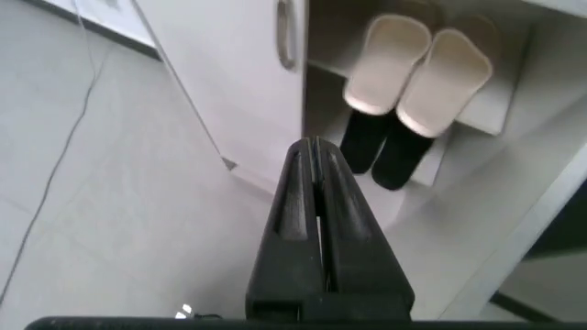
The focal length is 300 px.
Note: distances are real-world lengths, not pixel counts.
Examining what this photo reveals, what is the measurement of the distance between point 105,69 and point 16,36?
515 millimetres

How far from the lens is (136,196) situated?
104.7 cm

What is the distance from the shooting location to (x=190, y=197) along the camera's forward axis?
1.027m

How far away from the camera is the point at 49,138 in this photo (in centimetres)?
116.5

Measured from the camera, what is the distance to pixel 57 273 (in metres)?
1.012

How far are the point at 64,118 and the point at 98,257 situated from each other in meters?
0.586

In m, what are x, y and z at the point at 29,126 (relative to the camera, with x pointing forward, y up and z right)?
(1.193, 0.147, -1.042)

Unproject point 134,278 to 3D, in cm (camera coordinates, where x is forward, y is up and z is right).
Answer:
(98.1, -37.9, -51.3)

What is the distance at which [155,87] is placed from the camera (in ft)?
3.852

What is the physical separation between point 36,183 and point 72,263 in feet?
1.147

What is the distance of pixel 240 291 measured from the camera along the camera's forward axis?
0.935m

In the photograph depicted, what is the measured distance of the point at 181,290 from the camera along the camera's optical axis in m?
0.957

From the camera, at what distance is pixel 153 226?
101.4 centimetres

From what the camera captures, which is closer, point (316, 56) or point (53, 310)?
point (316, 56)

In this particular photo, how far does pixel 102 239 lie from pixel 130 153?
0.316m

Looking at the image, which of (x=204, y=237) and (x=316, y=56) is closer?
(x=316, y=56)

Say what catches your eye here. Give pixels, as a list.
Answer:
- black slippers (385,150)
